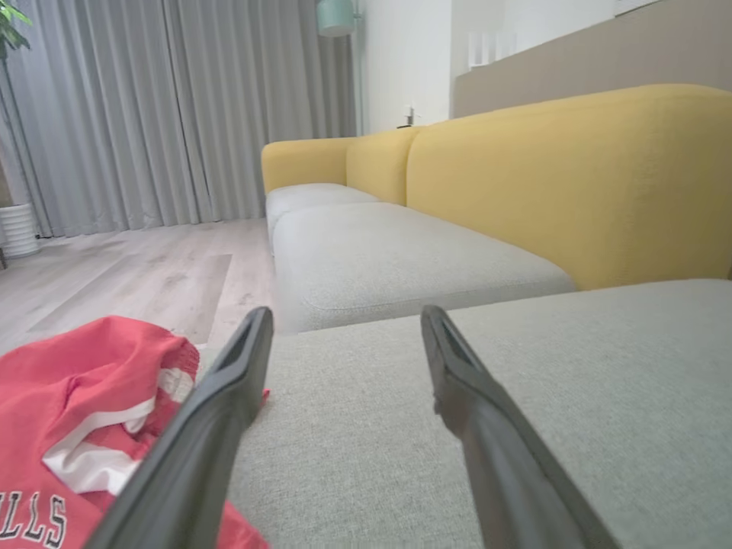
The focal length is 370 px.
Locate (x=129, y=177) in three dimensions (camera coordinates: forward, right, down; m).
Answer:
(3.153, -2.065, -0.854)

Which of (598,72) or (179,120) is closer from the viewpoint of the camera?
(598,72)

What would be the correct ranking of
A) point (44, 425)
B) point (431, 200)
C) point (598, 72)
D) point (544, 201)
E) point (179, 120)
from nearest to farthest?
point (44, 425) < point (544, 201) < point (598, 72) < point (431, 200) < point (179, 120)

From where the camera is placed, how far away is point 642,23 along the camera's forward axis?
0.924 meters

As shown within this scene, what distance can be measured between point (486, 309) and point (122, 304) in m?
1.621

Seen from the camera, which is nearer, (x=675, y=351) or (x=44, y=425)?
(x=44, y=425)

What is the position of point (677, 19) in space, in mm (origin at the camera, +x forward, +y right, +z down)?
(841, 696, -571)

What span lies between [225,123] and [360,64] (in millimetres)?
1268

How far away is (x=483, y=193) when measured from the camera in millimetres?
1104

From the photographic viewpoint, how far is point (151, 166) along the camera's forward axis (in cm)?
317.6

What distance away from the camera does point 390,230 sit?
100.5 cm

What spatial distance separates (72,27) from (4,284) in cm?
215.7

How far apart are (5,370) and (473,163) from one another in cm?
114.7

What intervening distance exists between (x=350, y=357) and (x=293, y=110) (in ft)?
11.300

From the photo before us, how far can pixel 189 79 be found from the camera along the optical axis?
307.2 cm

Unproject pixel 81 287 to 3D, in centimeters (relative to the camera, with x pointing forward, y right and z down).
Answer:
(180.5, -145.7, 6.2)

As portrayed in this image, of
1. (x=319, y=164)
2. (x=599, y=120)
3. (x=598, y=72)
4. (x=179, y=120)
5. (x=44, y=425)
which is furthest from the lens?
(x=179, y=120)

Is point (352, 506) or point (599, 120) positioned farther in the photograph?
point (599, 120)

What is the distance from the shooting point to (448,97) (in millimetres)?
1863

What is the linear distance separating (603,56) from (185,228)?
10.029 ft

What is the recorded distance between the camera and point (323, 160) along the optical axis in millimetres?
2732

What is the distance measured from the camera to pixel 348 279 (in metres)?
0.692

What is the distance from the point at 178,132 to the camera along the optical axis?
3165 mm
